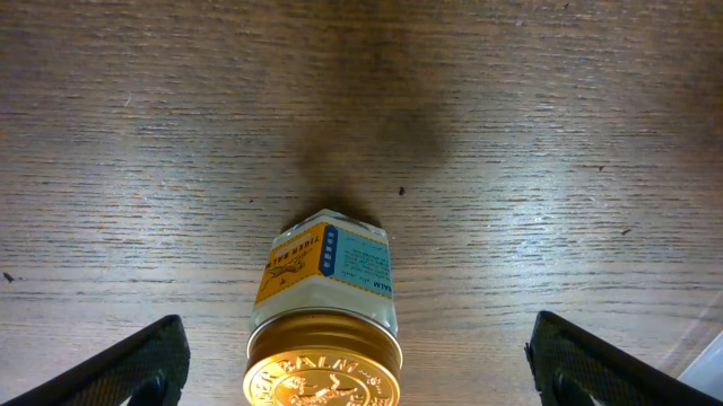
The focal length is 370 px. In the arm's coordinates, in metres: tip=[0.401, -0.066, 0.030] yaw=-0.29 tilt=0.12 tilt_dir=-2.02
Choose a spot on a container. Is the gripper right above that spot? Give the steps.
Container: at (324, 351)
Going straight down, the gripper lands at: (358, 333)
Offset right in the image ≈ -0.007 m
Offset up in the image ≈ 0.008 m, after correcting for the viewing angle (in raw pixels, the point is below the landing spot)
Image right, in the arm's axes = (cos(yaw), sin(yaw)) = (cos(-0.29), sin(-0.29)) = (0.958, -0.286)
Image up, in the arm's axes = (-sin(yaw), cos(yaw)) = (0.286, 0.958)
Move = offset right × image right + offset up × image up = -0.007 × (0.958, -0.286) + 0.008 × (0.286, 0.958) = (-0.004, 0.010) m
Target = tip + move = (0.401, -0.066) + (-0.004, 0.010) = (0.397, -0.056) m
Length of the move = √((-0.004)² + 0.010²) = 0.011 m
Lined up (within 0.02 m)? 0.011 < 0.02, so yes
